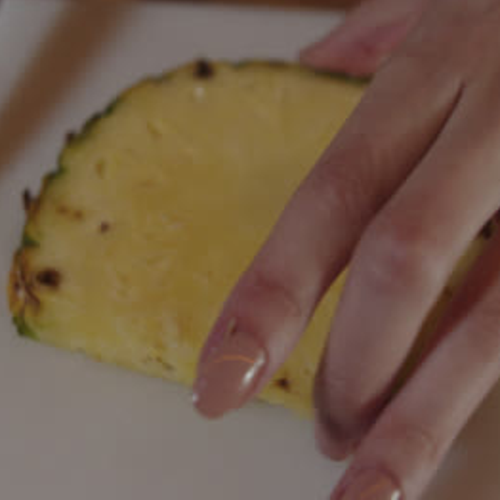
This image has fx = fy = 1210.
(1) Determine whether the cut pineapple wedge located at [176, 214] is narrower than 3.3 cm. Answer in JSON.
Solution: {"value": false}
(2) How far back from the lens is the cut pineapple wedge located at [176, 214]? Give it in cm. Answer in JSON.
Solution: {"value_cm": 25.1}
